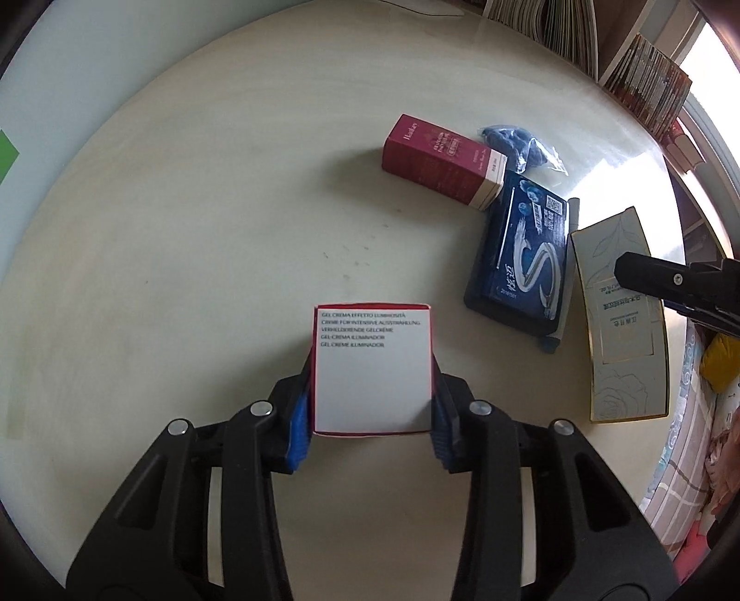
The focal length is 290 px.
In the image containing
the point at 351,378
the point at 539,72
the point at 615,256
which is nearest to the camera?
the point at 351,378

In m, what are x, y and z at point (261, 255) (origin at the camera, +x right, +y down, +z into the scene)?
(-0.057, -0.018, 0.141)

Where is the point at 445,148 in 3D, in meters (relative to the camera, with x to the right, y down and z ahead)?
(0.040, -0.076, 0.138)

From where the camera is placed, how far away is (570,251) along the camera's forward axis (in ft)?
0.443

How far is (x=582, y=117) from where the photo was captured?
0.229 m

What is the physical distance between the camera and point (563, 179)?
0.593 feet

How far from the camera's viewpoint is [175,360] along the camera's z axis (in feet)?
0.390

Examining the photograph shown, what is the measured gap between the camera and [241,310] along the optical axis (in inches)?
5.14

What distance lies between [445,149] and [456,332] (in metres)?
0.097

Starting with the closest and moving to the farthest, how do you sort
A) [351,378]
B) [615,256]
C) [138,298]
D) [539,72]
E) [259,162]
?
[351,378] < [615,256] < [138,298] < [259,162] < [539,72]

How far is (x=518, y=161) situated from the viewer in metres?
0.155

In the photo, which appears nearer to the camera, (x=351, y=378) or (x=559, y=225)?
(x=351, y=378)

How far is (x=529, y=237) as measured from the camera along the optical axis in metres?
0.132

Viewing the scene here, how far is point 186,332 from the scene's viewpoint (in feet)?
0.407

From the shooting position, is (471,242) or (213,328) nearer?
(213,328)

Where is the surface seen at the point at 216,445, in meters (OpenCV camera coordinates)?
(-0.045, 0.046, 0.065)

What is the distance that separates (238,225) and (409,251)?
0.096m

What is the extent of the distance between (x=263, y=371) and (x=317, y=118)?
0.559 ft

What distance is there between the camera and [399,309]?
91 mm

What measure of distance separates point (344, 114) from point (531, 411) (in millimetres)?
227

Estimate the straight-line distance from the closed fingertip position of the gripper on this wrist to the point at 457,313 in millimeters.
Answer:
50

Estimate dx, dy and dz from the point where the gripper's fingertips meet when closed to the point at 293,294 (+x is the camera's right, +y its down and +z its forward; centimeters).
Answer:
(-3.8, -3.2, 0.5)

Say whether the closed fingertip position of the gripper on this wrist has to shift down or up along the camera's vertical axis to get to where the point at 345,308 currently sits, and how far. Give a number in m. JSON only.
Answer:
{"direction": "up", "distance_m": 0.029}

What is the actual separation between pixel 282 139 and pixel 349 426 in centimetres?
17.7

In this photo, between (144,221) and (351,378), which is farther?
(144,221)

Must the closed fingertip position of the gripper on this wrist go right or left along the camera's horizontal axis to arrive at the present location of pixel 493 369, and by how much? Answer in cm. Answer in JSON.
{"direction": "right", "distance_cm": 6.2}

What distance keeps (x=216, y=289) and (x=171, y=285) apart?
0.031 meters
